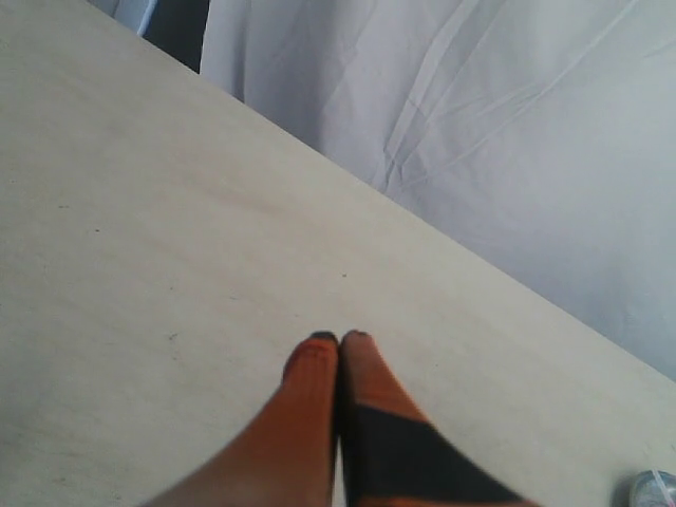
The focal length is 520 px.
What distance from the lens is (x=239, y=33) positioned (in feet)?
2.698

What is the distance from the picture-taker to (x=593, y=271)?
2.937ft

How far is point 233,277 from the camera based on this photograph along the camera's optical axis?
1.339ft

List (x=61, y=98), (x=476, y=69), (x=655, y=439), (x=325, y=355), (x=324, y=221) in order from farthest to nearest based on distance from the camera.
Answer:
(x=476, y=69), (x=655, y=439), (x=324, y=221), (x=61, y=98), (x=325, y=355)

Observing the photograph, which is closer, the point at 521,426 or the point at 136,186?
the point at 136,186

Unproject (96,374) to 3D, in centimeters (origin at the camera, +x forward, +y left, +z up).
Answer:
(28.7, 13.2, -7.9)

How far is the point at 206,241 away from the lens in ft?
1.386

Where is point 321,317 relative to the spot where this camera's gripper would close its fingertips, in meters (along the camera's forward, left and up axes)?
(0.310, 0.014, -0.041)

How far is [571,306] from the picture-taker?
0.938 metres

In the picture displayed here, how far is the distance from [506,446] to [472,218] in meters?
0.489

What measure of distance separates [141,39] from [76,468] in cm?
54.4

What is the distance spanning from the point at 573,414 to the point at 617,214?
413 millimetres

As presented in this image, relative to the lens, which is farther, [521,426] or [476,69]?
[476,69]

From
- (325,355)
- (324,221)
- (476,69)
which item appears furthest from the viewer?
(476,69)

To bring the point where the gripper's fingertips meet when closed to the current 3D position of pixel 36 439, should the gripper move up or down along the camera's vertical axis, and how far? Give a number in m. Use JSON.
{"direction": "down", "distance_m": 0.067}

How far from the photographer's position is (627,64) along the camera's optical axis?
28.51 inches

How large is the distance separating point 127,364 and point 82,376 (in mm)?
25

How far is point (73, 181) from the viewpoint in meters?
0.391

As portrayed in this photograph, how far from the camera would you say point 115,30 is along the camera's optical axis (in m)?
0.632

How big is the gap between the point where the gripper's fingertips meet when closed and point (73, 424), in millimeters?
205

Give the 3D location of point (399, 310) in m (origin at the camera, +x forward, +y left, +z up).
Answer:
(0.508, -0.061, -0.078)

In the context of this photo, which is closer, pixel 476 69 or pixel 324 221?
pixel 324 221

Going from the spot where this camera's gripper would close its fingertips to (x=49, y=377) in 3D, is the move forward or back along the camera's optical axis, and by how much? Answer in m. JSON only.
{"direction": "forward", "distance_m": 0.153}

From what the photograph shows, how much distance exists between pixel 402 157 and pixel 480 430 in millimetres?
491

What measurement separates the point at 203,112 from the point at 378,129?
1.032 ft

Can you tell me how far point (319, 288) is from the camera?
0.458m

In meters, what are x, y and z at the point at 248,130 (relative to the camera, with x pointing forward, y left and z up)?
(0.624, 0.106, 0.119)
